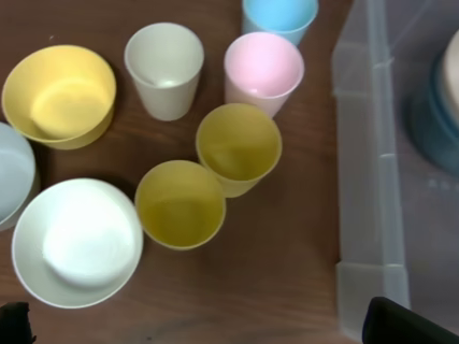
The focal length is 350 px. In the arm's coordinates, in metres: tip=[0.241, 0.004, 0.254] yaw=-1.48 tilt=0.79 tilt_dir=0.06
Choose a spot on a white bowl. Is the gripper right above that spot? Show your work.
White bowl: at (76, 243)
Going straight down, the gripper lands at: (180, 315)
Error right in the picture ≈ -0.109 m
Error up in the picture ≈ 0.069 m
Picture right, in the arm's axes = (cos(yaw), sin(yaw)) = (cos(-1.48), sin(-1.48)) = (0.091, -0.996)
Picture up, in the arm's axes = (-sin(yaw), cos(yaw)) = (0.996, 0.091)
Move = error right · picture right + error up · picture up = -0.109 · (0.091, -0.996) + 0.069 · (0.996, 0.091) = (0.059, 0.115) m
New position = tip + move = (0.241, 0.004) + (0.059, 0.115) = (0.300, 0.119) m
Length of the move = √(0.059² + 0.115²) = 0.129 m
Lined up (within 0.02 m)? 0.129 ≥ 0.02, so no
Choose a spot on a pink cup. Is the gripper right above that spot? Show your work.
Pink cup: at (263, 60)
Going straight down, the gripper lands at: (180, 315)
Error right in the picture ≈ 0.083 m
Error up in the picture ≈ 0.256 m
Picture right, in the arm's axes = (cos(yaw), sin(yaw)) = (cos(-1.48), sin(-1.48)) = (0.091, -0.996)
Picture up, in the arm's axes = (-sin(yaw), cos(yaw)) = (0.996, 0.091)
Move = error right · picture right + error up · picture up = 0.083 · (0.091, -0.996) + 0.256 · (0.996, 0.091) = (0.263, -0.059) m
New position = tip + move = (0.241, 0.004) + (0.263, -0.059) = (0.504, -0.055) m
Length of the move = √(0.263² + (-0.059)²) = 0.270 m
Lined up (within 0.02 m)? 0.270 ≥ 0.02, so no
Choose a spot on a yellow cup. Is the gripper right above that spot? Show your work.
Yellow cup: at (60, 85)
Going straight down, the gripper lands at: (180, 315)
Error right in the picture ≈ -0.150 m
Error up in the picture ≈ 0.260 m
Picture right, in the arm's axes = (cos(yaw), sin(yaw)) = (cos(-1.48), sin(-1.48)) = (0.091, -0.996)
Picture up, in the arm's axes = (-sin(yaw), cos(yaw)) = (0.996, 0.091)
Move = error right · picture right + error up · picture up = -0.150 · (0.091, -0.996) + 0.260 · (0.996, 0.091) = (0.245, 0.173) m
New position = tip + move = (0.241, 0.004) + (0.245, 0.173) = (0.486, 0.177) m
Length of the move = √(0.245² + 0.173²) = 0.300 m
Lined up (within 0.02 m)? 0.300 ≥ 0.02, so no
